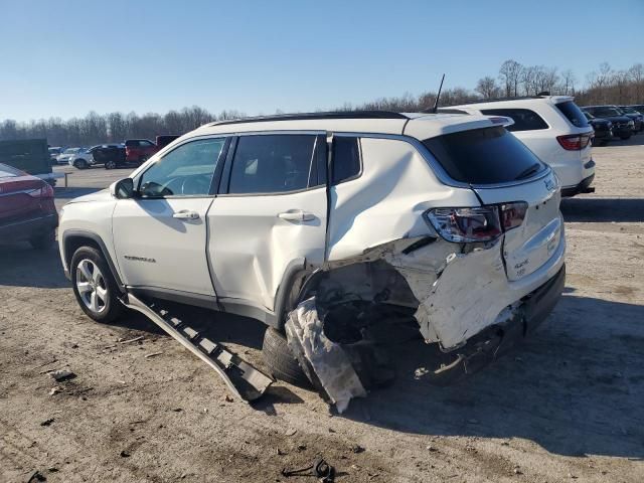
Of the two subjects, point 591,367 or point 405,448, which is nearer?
point 405,448

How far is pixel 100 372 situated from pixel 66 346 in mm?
775

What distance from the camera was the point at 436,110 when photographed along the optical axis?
4.82 metres

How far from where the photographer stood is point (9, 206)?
8219 millimetres

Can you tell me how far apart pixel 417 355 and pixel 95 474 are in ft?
7.77

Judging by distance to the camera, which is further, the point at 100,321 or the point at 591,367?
the point at 100,321

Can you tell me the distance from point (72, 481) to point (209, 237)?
1.89m

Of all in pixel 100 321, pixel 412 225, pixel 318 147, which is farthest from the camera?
pixel 100 321

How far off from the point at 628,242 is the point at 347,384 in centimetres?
568

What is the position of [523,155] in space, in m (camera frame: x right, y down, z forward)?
(1.45, -0.62, 4.09)

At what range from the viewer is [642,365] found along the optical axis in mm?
4102

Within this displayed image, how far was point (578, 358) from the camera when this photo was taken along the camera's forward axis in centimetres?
427

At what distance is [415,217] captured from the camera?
3.32 metres

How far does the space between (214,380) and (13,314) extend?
314 centimetres

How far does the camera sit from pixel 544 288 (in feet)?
12.5

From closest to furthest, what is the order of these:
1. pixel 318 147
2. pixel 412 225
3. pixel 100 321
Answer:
1. pixel 412 225
2. pixel 318 147
3. pixel 100 321

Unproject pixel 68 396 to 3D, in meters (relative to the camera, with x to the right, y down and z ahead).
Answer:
(-1.85, 1.14, 4.17)

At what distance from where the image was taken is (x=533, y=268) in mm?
3670

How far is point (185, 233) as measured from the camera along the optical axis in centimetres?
454

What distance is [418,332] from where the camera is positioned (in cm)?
374

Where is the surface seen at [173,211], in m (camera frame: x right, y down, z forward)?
(-1.20, -0.24, 4.62)

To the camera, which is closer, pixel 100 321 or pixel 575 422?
pixel 575 422

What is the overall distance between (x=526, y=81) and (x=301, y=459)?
248 feet
